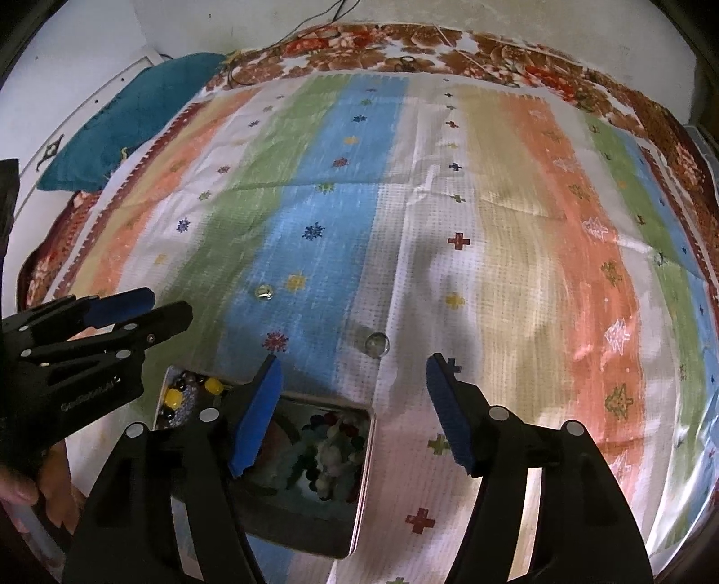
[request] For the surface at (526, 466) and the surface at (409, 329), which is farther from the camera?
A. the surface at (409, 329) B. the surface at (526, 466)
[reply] A
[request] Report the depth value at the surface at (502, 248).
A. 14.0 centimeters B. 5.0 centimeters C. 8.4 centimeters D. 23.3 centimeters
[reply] D
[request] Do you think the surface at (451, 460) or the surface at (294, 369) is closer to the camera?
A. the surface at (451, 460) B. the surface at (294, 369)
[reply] A
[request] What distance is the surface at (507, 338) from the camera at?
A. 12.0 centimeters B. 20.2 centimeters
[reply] B
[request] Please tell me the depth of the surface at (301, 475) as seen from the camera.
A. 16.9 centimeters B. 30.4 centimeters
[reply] A
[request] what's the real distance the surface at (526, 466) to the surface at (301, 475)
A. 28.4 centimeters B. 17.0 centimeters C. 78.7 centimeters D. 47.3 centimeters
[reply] B
